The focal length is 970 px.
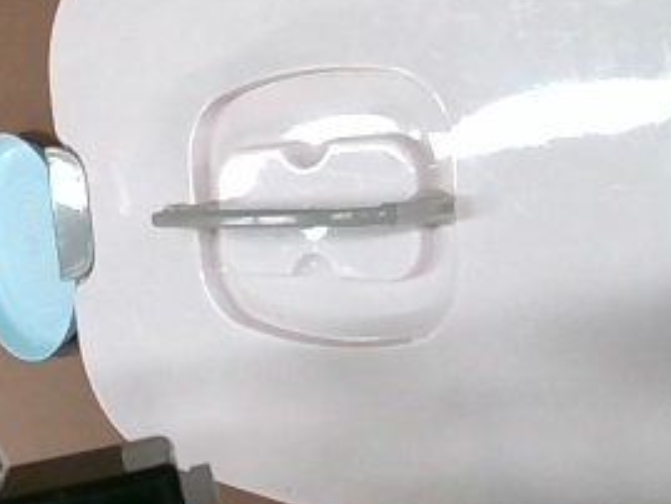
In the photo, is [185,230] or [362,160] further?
[185,230]

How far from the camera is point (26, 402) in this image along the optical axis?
78.7 cm

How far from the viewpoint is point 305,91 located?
0.341 metres

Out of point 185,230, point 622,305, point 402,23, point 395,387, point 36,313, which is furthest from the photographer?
point 36,313

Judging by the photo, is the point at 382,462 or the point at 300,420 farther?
the point at 300,420

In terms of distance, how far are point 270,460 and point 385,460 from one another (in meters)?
0.059

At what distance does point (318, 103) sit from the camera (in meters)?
0.339

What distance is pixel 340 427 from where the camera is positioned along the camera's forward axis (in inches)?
13.84

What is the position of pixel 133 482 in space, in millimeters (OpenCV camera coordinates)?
(-26, 30, 122)

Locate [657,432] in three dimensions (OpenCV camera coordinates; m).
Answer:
(0.087, 0.050, 0.273)

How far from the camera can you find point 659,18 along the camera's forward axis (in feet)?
0.849

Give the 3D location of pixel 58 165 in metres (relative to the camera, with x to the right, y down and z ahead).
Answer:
(-0.129, -0.040, 0.442)

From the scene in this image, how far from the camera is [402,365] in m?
0.328

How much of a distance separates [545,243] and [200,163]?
0.489 feet

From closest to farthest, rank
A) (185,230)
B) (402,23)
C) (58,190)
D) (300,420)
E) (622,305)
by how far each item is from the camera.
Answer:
(622,305) < (402,23) < (300,420) < (185,230) < (58,190)

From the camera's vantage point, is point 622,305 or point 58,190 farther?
point 58,190

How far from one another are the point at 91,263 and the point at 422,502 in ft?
0.639

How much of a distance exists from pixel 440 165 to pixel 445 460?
97 millimetres

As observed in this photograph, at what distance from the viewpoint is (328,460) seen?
0.357 m

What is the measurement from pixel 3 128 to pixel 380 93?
51.4 cm

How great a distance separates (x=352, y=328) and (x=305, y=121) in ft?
0.245

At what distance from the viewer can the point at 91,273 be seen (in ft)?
1.442

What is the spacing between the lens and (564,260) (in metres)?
0.284
